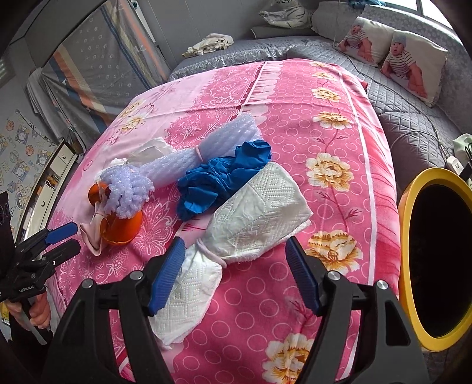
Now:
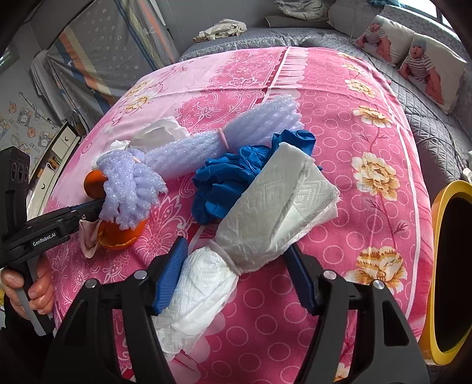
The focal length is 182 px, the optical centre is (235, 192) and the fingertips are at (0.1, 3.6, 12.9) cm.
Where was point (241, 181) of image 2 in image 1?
[211, 184]
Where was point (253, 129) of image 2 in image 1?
[220, 144]
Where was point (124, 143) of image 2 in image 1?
[122, 160]
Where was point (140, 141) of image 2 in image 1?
[136, 158]
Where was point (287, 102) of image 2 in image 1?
[246, 120]
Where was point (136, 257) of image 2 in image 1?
[133, 251]
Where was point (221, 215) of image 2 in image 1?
[197, 211]
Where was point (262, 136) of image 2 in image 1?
[228, 148]
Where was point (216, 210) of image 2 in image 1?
[192, 207]
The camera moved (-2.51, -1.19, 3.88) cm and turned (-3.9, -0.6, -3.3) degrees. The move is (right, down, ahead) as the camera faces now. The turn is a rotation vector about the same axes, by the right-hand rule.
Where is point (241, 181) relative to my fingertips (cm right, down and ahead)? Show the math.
In image 1: (211, 184)
Lens distortion: small
Without the rotation = (211, 184) rotated by (3.9, 0.6, 3.3) degrees = (214, 170)
Parallax in x = 214 - 241 = -27 px
Pixels from centre = 214 - 235 = -21 px
Depth = (focal length × move right - pixels from centre × move ahead) / parallax = (182 × (-2.51) - (-21) × 3.88) / (-27) = (-456.82 - (-81.48)) / (-27) = -375.34 / (-27) = 13.9 cm
Right of the camera = (x - centre x) × depth / focal length = (241 - 235) × 13.9 / 182 = 0.5 cm
Down from the camera = (y - centre y) × depth / focal length = (181 - 192) × 13.9 / 182 = -0.8 cm
From the fingertips = (right, down, depth) - fingertips = (0.5, -0.8, 13.9) - (0.1, 3.6, 12.9) = (0.4, -4.4, 1.0) cm
Between the fingers? no
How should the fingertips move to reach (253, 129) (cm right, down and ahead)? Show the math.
In image 1: (220, 144)
Lens distortion: small
Without the rotation = (220, 144) rotated by (3.9, 0.6, 3.3) degrees = (225, 130)
Parallax in x = 225 - 253 = -28 px
Pixels from centre = 225 - 235 = -10 px
Depth = (focal length × move right - pixels from centre × move ahead) / parallax = (182 × (-2.51) - (-10) × 3.88) / (-28) = (-456.82 - (-38.8)) / (-28) = -418.02 / (-28) = 14.9 cm
Right of the camera = (x - centre x) × depth / focal length = (253 - 235) × 14.9 / 182 = 1.5 cm
Down from the camera = (y - centre y) × depth / focal length = (129 - 192) × 14.9 / 182 = -5.2 cm
From the fingertips = (right, down, depth) - fingertips = (1.5, -5.2, 14.9) - (0.1, 3.6, 12.9) = (1.4, -8.8, 2.0) cm
Between the fingers? no
